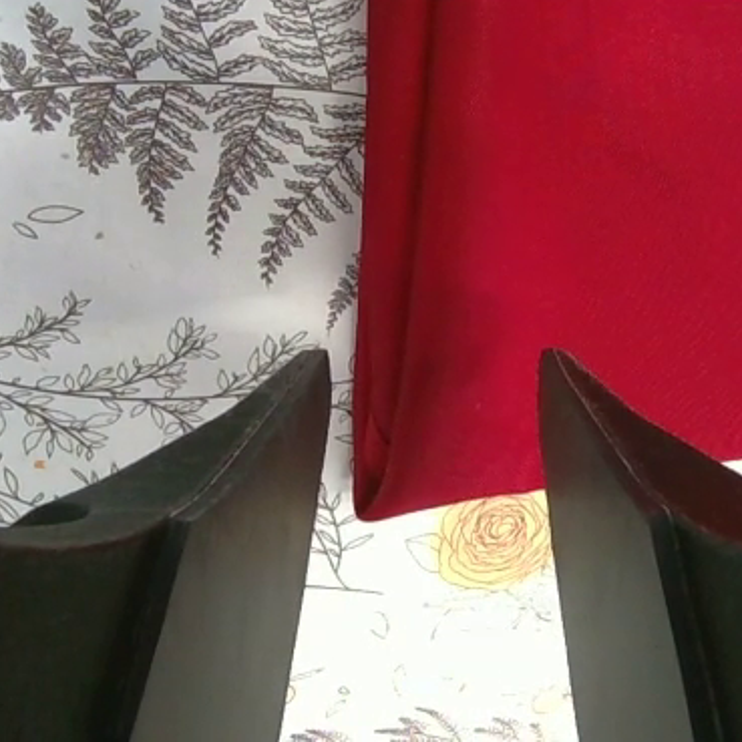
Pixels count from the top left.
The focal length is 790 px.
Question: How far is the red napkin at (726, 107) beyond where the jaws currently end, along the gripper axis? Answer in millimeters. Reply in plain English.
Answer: The approach depth from the fingertips to the red napkin at (726, 107) is about 63 millimeters.

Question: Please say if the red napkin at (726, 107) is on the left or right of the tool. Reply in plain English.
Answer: The lateral correction needed for the red napkin at (726, 107) is to the right.

